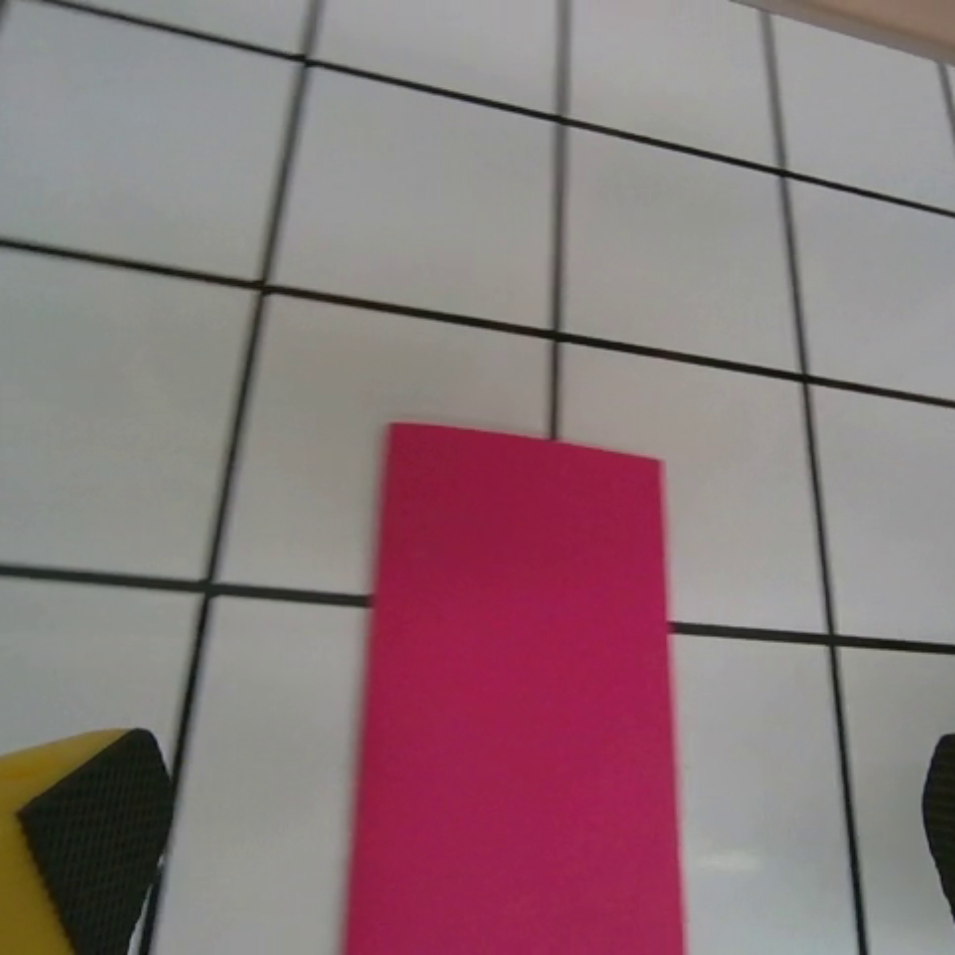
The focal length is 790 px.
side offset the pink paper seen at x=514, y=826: Left: 0.8 centimetres.
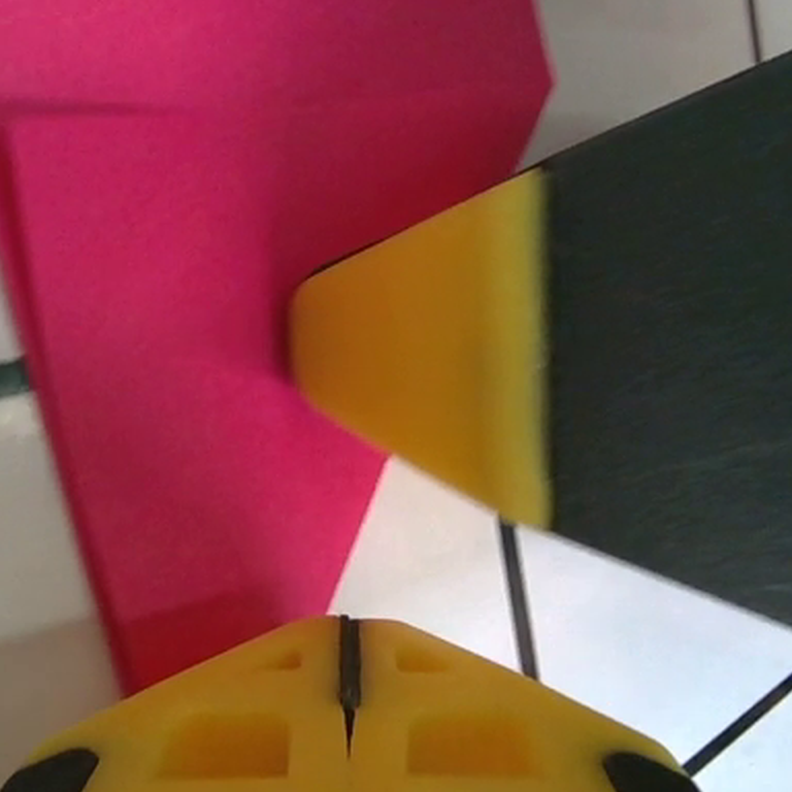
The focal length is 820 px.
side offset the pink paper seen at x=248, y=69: Left: 1.3 centimetres.
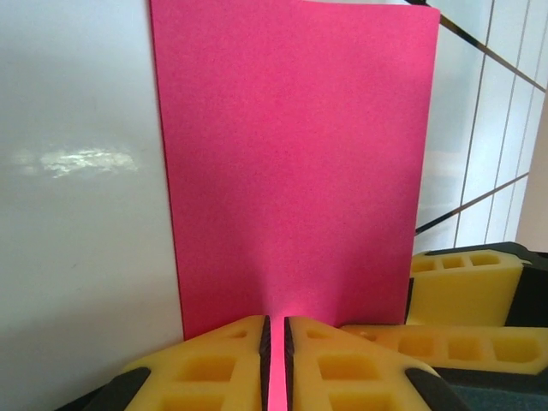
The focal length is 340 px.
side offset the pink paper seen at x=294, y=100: Right: 0.4 centimetres.
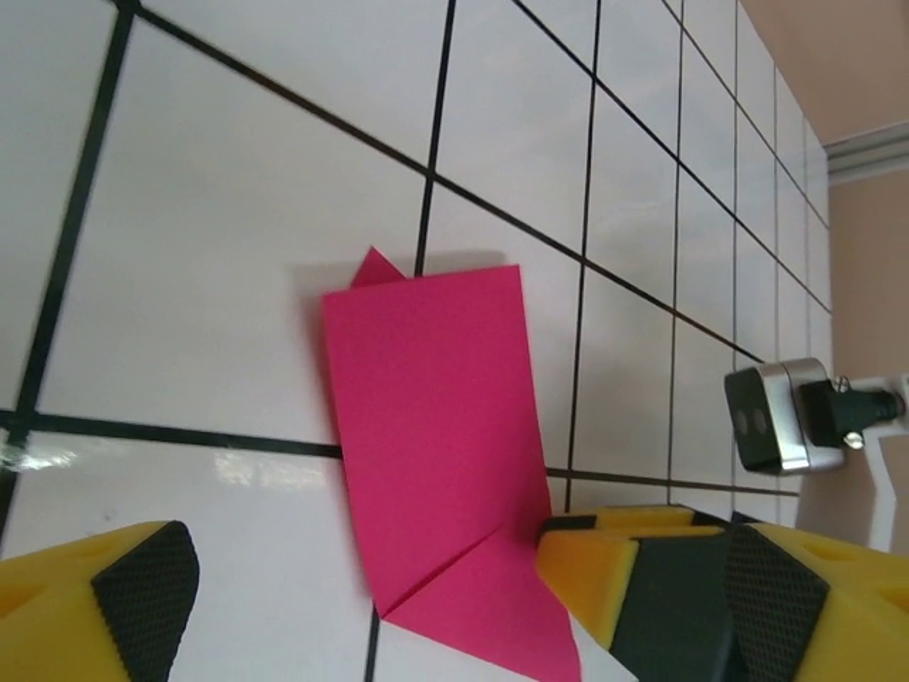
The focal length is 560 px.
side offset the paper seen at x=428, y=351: Left: 1.0 centimetres.
